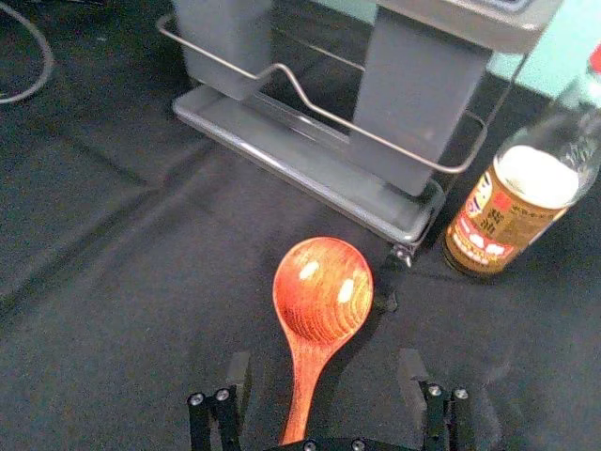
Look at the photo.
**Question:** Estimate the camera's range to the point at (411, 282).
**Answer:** 10.2 inches

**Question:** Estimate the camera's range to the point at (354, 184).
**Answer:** 11.6 inches

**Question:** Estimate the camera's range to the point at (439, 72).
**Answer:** 7.1 inches

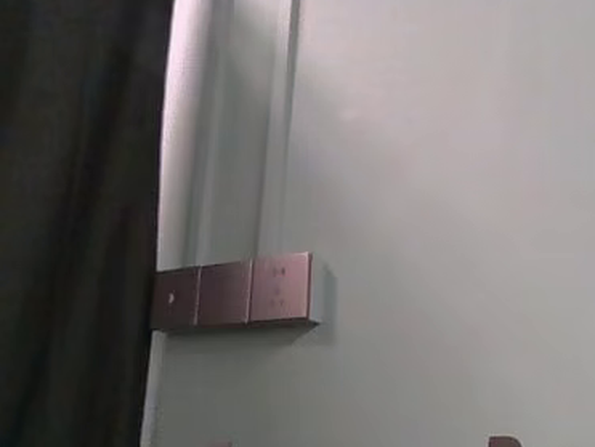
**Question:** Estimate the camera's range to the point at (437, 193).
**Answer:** 30.0 inches

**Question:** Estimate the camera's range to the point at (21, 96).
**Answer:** 35.2 inches

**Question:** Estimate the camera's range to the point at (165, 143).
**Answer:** 40.8 inches

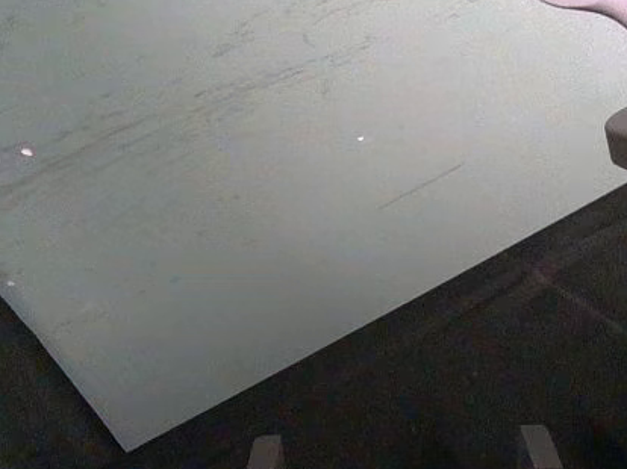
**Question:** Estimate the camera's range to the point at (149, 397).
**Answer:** 28.7 inches

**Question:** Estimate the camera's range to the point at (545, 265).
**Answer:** 16.5 inches

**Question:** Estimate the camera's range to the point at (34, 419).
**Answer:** 25.2 inches

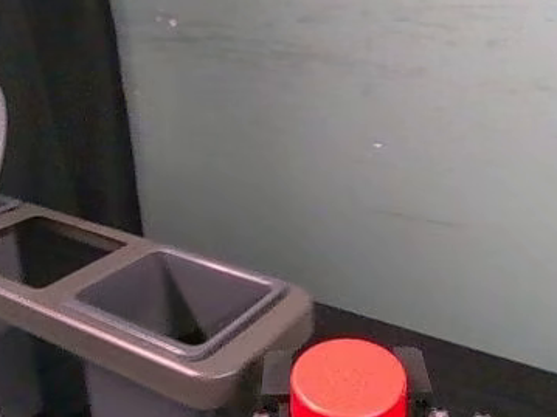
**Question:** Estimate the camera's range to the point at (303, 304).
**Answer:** 8.7 inches

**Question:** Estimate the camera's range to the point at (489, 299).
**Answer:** 29.6 inches

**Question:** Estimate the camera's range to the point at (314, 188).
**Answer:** 32.6 inches

